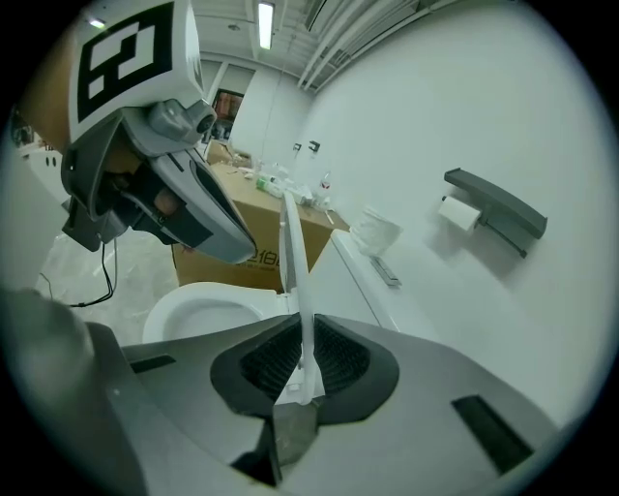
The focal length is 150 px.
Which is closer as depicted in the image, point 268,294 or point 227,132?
point 268,294

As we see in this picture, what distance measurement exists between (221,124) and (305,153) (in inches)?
105.74

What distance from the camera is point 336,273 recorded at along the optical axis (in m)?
0.354

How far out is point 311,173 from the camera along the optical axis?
152.8cm

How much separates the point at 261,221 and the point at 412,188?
601mm

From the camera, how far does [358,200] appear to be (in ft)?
2.493

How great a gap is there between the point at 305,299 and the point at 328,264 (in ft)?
0.932

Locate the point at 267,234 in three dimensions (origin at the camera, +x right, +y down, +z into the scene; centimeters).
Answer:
(-17.6, -4.2, 59.1)

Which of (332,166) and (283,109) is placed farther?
(283,109)

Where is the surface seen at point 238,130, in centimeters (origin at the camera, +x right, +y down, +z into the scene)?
(-162.6, -261.7, 262.4)

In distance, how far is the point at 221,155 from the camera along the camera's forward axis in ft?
6.617

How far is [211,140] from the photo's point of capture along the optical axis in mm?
1971

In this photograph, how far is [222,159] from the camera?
6.763ft

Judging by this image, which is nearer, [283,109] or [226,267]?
[226,267]

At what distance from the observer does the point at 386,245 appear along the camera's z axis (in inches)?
13.14

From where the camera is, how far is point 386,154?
2.006 feet

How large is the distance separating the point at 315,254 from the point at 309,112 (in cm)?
339.3
